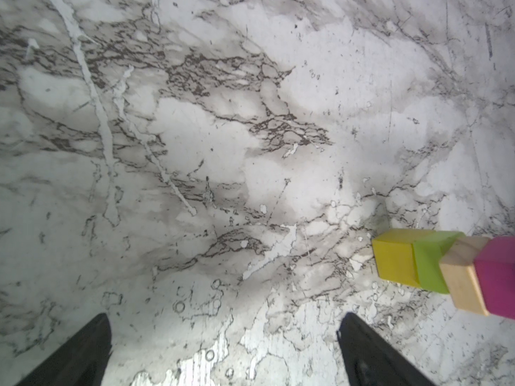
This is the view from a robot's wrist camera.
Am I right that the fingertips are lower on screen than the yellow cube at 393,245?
Yes.
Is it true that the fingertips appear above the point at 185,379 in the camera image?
Yes.
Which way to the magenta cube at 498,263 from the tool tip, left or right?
For the magenta cube at 498,263, it's right.
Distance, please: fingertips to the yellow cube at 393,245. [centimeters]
Looks like 14.3 cm.
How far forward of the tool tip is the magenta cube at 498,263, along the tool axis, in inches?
That'd be 1.1 in.
